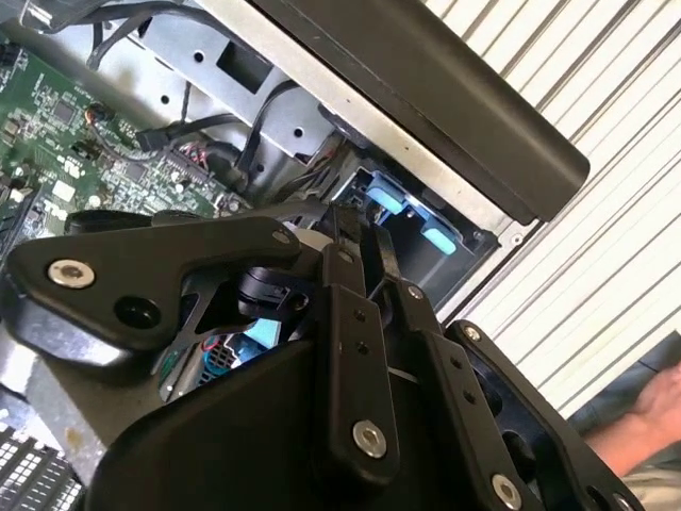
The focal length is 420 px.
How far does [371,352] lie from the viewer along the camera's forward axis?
3.25 inches

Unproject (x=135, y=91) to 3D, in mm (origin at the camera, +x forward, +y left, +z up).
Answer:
(298, 145, 117)

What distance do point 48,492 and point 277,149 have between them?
1.093ft

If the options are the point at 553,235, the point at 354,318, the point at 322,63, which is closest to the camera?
the point at 354,318

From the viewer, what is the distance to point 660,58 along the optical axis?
11.93 inches

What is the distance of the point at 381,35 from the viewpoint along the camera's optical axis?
0.144 metres

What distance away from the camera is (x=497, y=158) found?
0.161 m

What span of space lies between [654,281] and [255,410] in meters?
0.426

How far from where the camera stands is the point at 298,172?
0.325 meters

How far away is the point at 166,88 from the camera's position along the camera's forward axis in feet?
0.978

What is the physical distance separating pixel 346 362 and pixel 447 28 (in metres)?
0.132

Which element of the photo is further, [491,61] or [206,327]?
[491,61]

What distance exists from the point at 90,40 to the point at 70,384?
12.04 inches

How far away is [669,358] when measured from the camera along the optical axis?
0.602 m

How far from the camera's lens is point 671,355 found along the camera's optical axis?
0.600 metres

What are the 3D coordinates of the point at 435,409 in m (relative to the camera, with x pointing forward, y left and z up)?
(0.081, -0.019, -0.030)

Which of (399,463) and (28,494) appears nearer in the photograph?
(399,463)

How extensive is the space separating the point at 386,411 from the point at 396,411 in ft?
0.036

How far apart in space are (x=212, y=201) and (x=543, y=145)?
234 mm

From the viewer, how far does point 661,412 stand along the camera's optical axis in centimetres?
57.0

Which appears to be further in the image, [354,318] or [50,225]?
[50,225]

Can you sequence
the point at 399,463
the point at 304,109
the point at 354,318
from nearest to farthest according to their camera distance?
the point at 399,463, the point at 354,318, the point at 304,109

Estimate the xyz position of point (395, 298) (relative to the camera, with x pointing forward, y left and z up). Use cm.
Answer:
(11.8, -1.6, -1.2)
